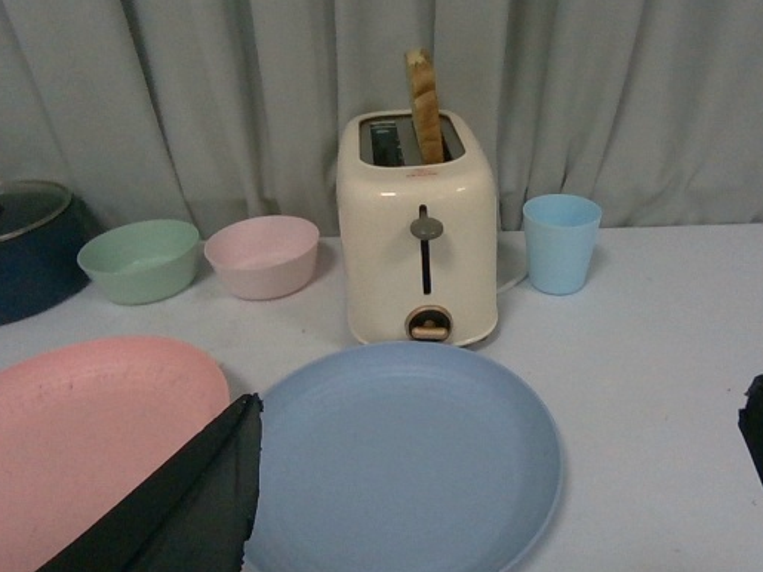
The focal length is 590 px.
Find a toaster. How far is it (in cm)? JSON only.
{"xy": [418, 221], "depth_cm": 44.0}
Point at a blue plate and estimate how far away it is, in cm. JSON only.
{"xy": [411, 473], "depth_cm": 40.8}
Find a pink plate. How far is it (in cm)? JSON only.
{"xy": [62, 431], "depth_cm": 44.6}
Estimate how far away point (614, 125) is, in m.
0.639
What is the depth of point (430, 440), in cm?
43.4
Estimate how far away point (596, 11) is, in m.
0.565
